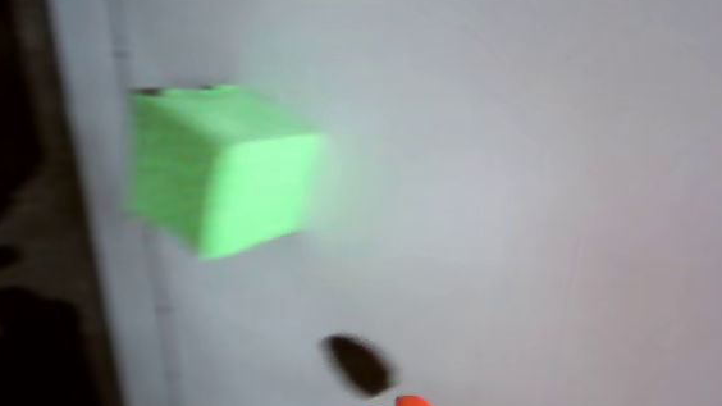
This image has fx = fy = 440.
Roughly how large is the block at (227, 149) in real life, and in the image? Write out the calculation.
Real size ≈ 4.5 cm
Edges: (227, 86), (227, 254)
Size in the image = 254 - 86 = 168 px
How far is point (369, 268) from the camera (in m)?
0.123
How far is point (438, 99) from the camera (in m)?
0.096
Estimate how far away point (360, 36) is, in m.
0.102
